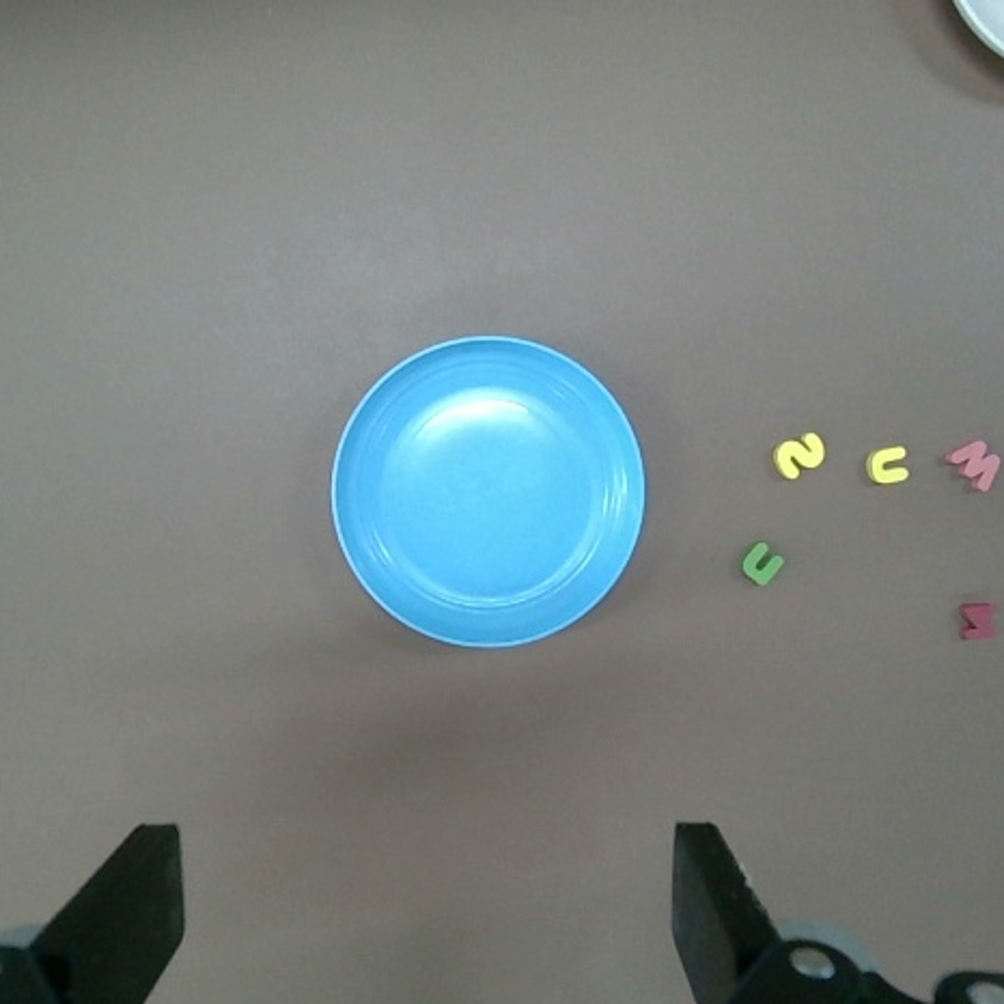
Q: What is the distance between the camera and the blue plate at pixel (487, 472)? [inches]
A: 21.4
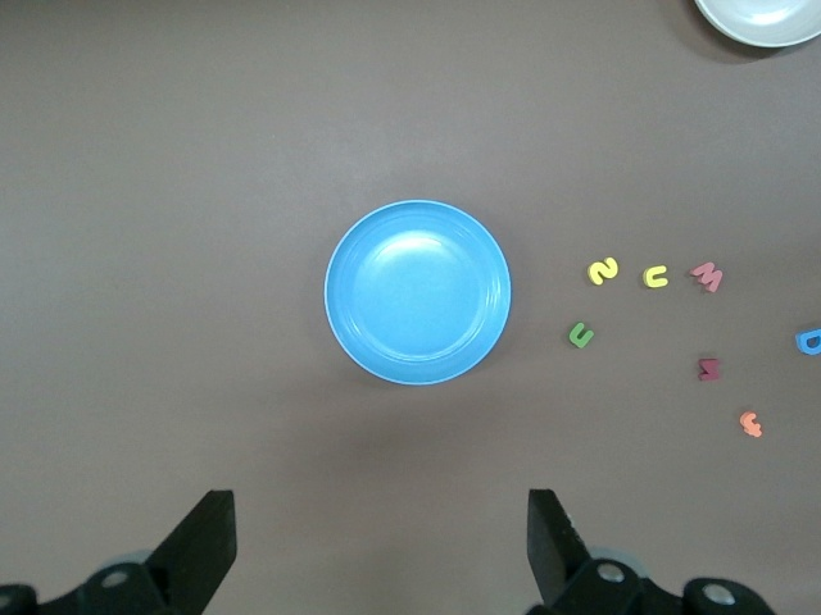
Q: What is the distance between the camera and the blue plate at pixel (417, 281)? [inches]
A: 21.4
